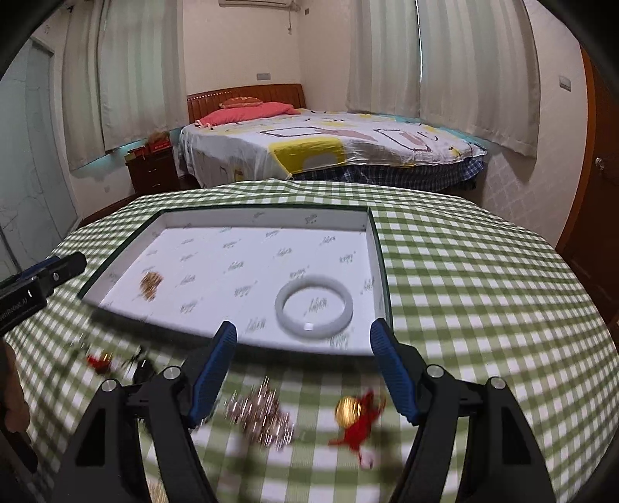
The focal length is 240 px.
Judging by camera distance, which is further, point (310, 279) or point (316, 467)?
point (310, 279)

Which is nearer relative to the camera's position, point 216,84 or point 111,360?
point 111,360

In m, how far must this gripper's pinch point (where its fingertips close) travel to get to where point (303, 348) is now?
0.02

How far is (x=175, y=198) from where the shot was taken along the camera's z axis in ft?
1.46

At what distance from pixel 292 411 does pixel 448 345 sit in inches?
5.46

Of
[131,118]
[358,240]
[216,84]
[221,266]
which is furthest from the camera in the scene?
[216,84]

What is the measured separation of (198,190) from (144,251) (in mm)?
222

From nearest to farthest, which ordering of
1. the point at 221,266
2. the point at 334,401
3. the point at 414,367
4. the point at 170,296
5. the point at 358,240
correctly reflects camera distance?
1. the point at 414,367
2. the point at 334,401
3. the point at 170,296
4. the point at 221,266
5. the point at 358,240

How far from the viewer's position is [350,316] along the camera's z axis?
0.639 ft

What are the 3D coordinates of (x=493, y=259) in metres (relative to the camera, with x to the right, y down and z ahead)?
(0.272, -0.009, 0.255)

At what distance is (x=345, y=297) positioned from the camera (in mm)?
212

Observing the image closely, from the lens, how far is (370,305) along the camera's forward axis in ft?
0.68

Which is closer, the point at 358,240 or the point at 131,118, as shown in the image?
the point at 358,240

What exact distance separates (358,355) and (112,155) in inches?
103.82

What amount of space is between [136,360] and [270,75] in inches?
116.55

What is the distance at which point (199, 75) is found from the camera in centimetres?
166.6

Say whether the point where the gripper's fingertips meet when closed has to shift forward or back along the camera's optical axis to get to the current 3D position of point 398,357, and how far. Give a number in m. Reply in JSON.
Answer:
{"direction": "back", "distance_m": 0.052}

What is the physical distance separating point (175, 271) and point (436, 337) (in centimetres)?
28.8

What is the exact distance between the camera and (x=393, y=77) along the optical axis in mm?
1269

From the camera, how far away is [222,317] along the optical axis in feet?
0.67

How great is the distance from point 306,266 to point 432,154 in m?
0.93

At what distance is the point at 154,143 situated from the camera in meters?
1.61

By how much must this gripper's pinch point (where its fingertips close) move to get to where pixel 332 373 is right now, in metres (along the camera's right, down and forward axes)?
(0.021, 0.043, 0.031)

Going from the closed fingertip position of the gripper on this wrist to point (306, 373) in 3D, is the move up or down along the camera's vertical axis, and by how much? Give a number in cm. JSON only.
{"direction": "down", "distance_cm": 4.3}

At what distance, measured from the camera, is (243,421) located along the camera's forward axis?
12.7 centimetres

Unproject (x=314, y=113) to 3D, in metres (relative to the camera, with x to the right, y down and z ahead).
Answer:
(0.125, -1.545, 2.051)

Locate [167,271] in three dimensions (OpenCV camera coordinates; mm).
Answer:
(-167, 7, 261)
